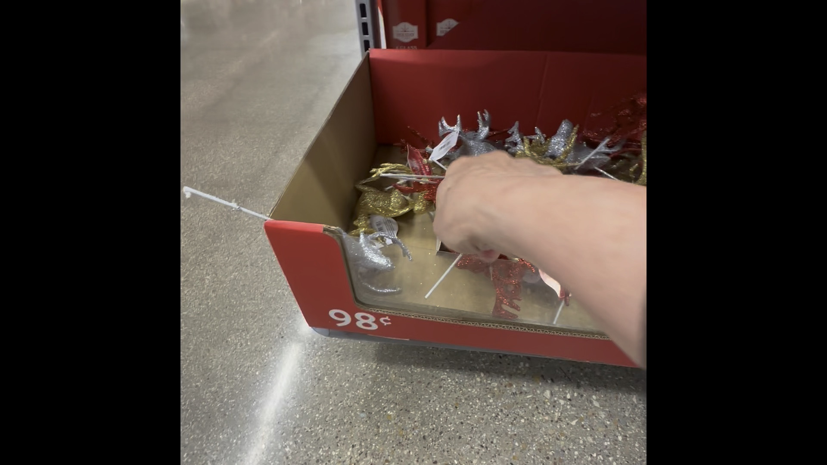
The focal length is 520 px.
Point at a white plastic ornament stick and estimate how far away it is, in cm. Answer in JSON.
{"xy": [222, 202], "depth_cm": 57.7}
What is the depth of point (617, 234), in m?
0.329
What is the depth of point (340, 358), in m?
0.751
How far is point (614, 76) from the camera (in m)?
0.823
